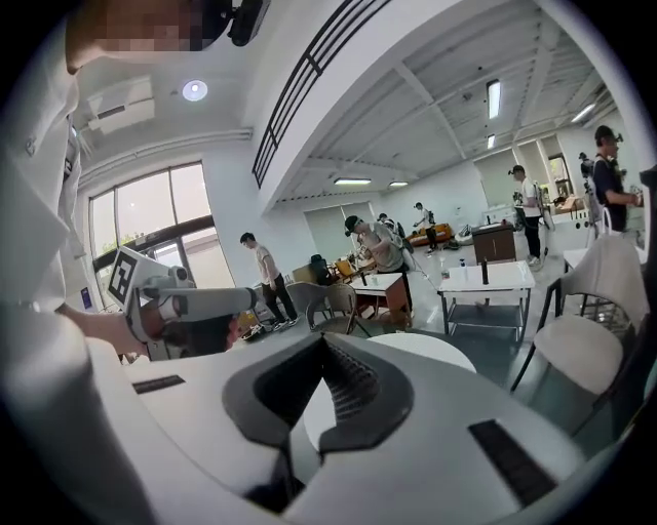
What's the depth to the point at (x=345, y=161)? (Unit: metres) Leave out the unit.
2.87

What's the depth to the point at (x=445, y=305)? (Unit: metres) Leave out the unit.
1.10

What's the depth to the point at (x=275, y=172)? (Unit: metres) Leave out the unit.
2.48

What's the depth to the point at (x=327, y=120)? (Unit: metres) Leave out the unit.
1.34

